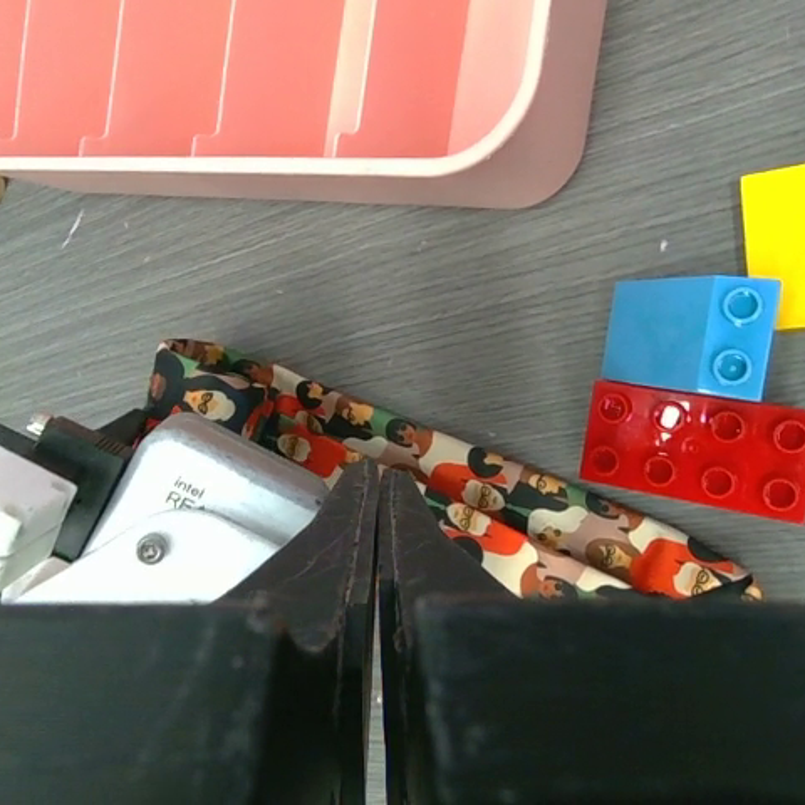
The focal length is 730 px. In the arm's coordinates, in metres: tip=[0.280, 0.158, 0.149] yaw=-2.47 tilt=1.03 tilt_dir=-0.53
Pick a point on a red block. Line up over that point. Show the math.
Red block: pixel (710, 451)
Going straight down, the gripper lands at: (572, 465)
Gap right in the picture ≈ 0.051 m
Gap up in the picture ≈ 0.007 m
Picture right, in the arm's axes = (cos(yaw), sin(yaw)) = (cos(-2.47), sin(-2.47)) = (-0.783, -0.622)
Picture up, in the arm's axes = (-sin(yaw), cos(yaw)) = (0.622, -0.783)
Move = gap right × picture right + gap up × picture up = 0.051 × (-0.783, -0.622) + 0.007 × (0.622, -0.783) = (-0.036, -0.037) m
New position = tip + move = (0.280, 0.158) + (-0.036, -0.037) = (0.244, 0.121) m
Distance to move = √((-0.036)² + (-0.037)²) = 0.052 m
Already lined up (within 0.02 m)? 0.052 ≥ 0.02, so no
